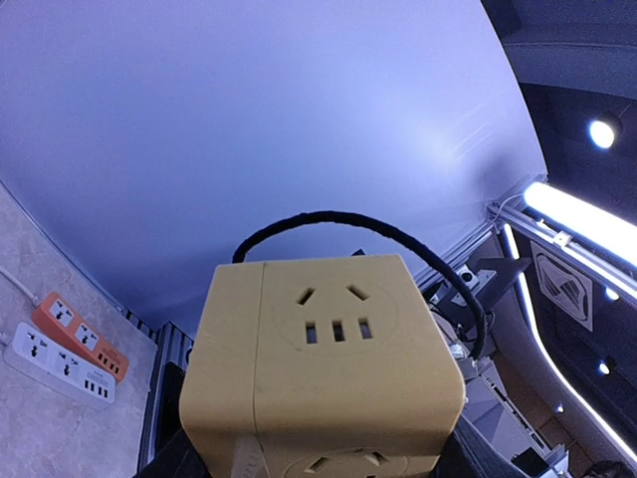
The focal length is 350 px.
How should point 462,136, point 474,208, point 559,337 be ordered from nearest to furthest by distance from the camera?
point 462,136 < point 474,208 < point 559,337

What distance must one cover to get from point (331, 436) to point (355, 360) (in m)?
0.017

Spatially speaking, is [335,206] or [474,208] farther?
[474,208]

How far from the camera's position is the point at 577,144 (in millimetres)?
2302

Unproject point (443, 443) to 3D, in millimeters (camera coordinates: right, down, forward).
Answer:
(30, 49, 71)

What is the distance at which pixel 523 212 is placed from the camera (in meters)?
0.691

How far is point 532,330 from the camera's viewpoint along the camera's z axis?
3.978 meters

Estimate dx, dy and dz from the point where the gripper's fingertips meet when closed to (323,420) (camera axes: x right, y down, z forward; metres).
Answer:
(0.000, -0.015, -0.032)

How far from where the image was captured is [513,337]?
4381 mm

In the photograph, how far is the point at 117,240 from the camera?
582 millimetres

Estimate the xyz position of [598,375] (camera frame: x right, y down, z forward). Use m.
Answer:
(3.348, 1.638, 3.062)

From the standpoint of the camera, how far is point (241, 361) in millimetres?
72

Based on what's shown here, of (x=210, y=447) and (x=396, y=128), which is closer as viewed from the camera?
(x=210, y=447)

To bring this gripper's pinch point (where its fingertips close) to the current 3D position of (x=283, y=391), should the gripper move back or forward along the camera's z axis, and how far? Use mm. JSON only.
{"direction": "back", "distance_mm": 28}

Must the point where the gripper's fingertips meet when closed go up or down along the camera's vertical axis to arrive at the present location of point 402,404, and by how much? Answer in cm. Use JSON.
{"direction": "up", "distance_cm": 1.8}

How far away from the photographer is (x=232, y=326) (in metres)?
0.081

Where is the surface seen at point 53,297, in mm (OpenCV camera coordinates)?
(-371, 81, 388)

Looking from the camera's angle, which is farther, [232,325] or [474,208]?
[474,208]

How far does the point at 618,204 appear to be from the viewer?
83.15 inches

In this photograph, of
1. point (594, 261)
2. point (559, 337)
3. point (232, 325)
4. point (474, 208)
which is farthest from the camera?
point (559, 337)

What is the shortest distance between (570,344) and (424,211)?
13.936 feet

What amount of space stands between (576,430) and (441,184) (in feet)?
16.490

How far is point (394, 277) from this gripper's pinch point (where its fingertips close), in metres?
0.045

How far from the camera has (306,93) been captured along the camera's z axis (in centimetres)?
56.9

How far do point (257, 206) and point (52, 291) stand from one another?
0.384m

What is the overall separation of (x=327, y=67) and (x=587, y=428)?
5160mm

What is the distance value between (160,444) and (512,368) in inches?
220.97
